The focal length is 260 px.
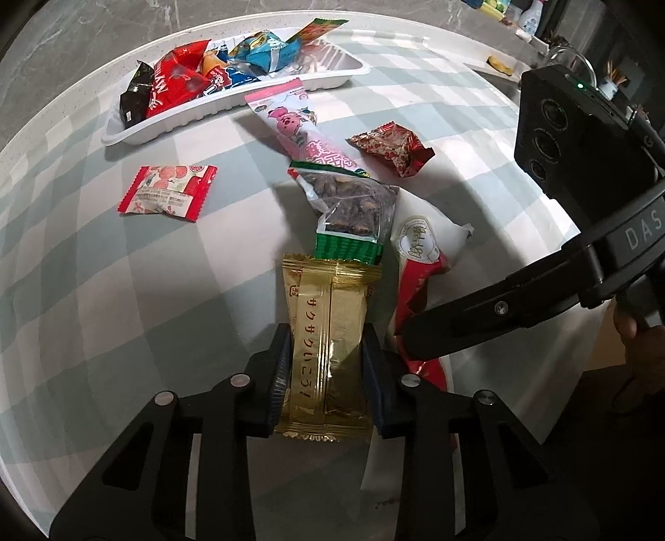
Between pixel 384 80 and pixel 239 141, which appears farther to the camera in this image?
pixel 384 80

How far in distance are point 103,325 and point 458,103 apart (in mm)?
431

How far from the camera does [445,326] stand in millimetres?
80

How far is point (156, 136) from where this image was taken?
171mm

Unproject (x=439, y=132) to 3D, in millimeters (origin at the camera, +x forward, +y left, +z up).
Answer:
(216, -115, 140)

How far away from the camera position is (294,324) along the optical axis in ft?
0.347

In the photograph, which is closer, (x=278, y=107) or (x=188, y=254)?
(x=188, y=254)

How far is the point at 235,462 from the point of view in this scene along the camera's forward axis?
0.043m

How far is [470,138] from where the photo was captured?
0.226 meters

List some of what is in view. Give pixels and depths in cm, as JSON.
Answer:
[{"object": "small red-and-white packet", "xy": [166, 192], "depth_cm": 13.8}, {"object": "long pink packet", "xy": [303, 129], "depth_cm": 15.2}, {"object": "dark red foil packet", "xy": [393, 148], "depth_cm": 16.6}, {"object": "white tray", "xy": [174, 121], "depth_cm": 16.8}, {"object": "gold snack packet", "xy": [328, 333], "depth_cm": 10.3}]

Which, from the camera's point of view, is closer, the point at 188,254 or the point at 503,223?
the point at 188,254

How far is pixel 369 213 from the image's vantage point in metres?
0.119

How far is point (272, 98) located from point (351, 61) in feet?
0.445

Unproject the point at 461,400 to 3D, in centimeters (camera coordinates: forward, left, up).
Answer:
(6.3, -4.1, -3.9)

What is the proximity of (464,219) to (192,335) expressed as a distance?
0.625 ft

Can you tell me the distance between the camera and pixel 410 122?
0.698 feet

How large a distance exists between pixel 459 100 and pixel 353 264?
0.325 m

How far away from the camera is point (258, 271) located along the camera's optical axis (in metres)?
0.135
